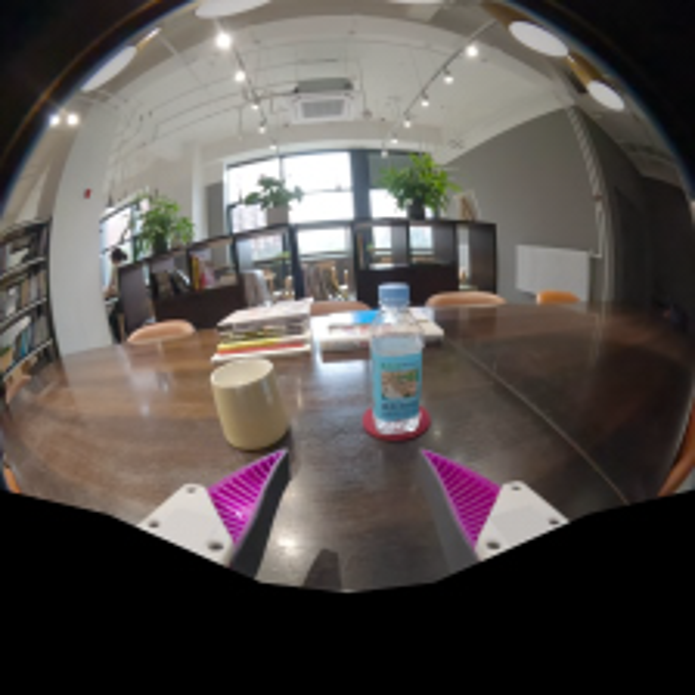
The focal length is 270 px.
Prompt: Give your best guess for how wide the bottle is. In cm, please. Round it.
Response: 5 centimeters

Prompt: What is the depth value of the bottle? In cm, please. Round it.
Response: 28 centimeters

